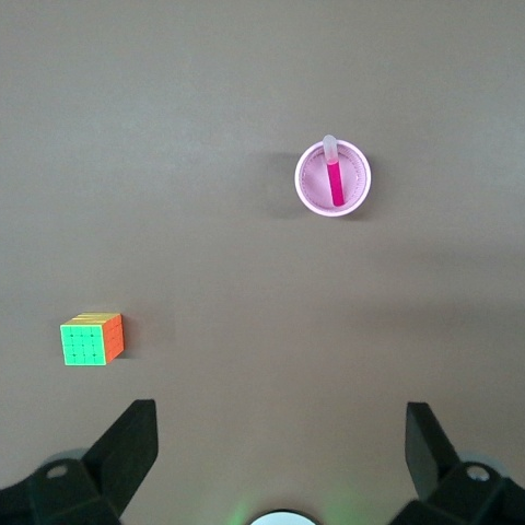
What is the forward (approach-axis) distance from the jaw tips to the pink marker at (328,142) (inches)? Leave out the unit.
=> 13.4
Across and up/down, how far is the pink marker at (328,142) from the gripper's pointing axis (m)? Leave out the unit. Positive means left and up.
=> (-0.033, 0.176)
